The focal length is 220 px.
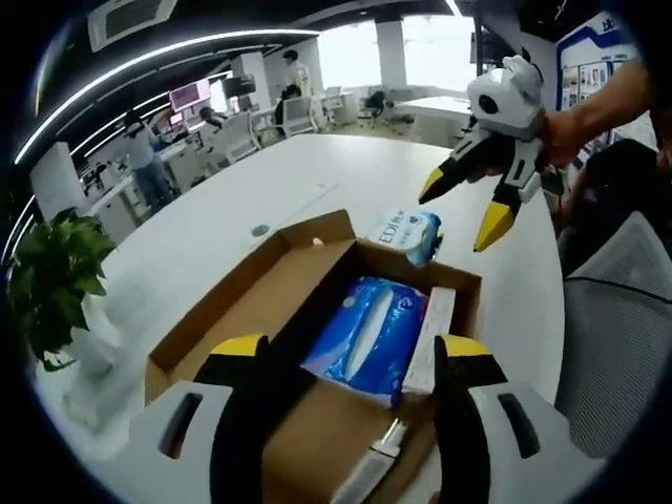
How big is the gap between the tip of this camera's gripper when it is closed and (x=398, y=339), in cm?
9.8

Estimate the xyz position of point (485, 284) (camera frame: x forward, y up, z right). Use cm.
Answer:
(29.2, -6.1, 21.6)

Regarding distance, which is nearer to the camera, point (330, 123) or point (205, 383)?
point (205, 383)

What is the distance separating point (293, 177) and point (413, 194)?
360mm

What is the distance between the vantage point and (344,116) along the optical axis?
13.772 feet

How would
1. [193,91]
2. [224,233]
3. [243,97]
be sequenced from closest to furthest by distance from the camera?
1. [224,233]
2. [193,91]
3. [243,97]

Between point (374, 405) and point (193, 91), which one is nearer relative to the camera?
point (374, 405)

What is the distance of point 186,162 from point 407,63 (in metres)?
4.606

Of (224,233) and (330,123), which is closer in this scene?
(224,233)

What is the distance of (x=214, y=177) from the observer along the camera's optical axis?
796mm

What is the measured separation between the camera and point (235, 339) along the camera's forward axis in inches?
3.64

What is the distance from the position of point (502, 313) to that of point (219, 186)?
2.876ft

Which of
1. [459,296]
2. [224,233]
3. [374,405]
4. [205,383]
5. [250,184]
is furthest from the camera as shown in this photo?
[250,184]

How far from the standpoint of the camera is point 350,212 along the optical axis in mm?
470

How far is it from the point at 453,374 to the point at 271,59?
7255 millimetres

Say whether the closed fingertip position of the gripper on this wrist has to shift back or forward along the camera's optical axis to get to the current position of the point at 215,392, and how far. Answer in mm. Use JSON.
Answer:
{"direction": "back", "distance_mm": 69}

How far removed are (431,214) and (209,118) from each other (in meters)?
2.828

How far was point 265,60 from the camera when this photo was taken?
449.3 centimetres

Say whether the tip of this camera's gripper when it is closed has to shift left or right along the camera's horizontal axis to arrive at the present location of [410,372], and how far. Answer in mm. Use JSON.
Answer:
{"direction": "right", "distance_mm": 59}

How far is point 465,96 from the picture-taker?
3299mm

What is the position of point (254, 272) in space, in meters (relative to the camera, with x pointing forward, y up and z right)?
(0.319, -0.043, -0.139)

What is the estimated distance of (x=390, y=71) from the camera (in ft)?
12.253

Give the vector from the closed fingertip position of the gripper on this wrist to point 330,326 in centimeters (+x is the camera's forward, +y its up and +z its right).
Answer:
(9.6, -3.4, -1.4)

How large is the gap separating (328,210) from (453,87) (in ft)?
15.746

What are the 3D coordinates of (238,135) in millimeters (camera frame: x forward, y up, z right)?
(2143, 1248, -1231)

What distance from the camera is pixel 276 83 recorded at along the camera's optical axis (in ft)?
15.883

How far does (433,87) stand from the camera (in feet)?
11.714
